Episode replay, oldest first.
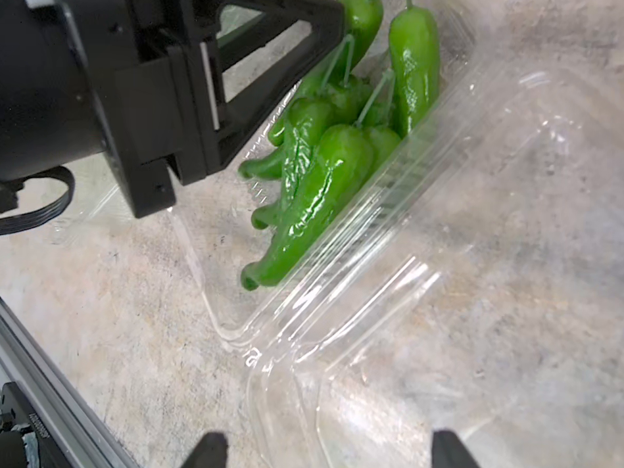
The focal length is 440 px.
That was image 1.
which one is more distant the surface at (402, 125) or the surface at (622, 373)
The surface at (402, 125).
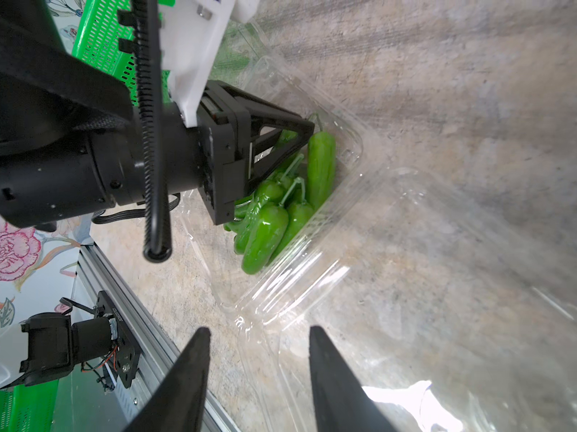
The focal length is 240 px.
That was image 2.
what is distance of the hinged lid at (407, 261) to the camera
~180 mm.
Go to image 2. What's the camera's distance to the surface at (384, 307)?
~186 mm.
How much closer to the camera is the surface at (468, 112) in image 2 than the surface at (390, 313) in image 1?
48 mm.
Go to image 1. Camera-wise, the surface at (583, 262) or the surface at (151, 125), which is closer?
The surface at (151, 125).
